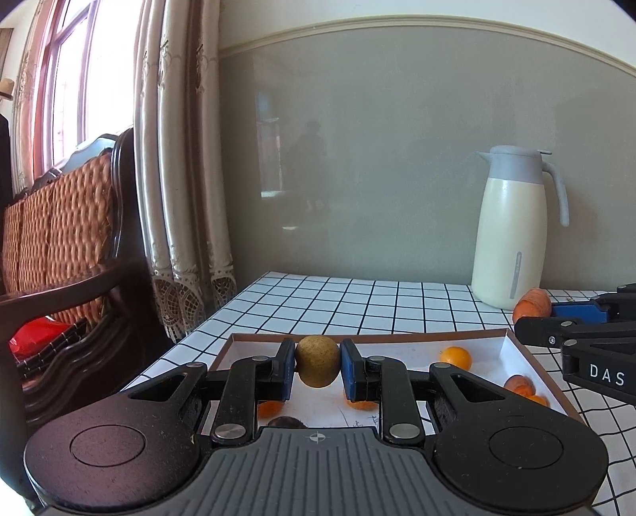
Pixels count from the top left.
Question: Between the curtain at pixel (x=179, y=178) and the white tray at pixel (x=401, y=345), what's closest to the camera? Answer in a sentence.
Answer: That would be the white tray.

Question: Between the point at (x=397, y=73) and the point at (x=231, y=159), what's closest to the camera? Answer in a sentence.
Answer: That would be the point at (x=397, y=73).

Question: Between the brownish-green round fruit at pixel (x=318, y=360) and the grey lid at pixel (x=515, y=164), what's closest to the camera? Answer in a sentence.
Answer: That would be the brownish-green round fruit.

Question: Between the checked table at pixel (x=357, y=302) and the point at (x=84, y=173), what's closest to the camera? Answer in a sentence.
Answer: That would be the checked table at pixel (x=357, y=302).

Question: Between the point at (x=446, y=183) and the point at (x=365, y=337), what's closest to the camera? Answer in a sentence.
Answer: That would be the point at (x=365, y=337).

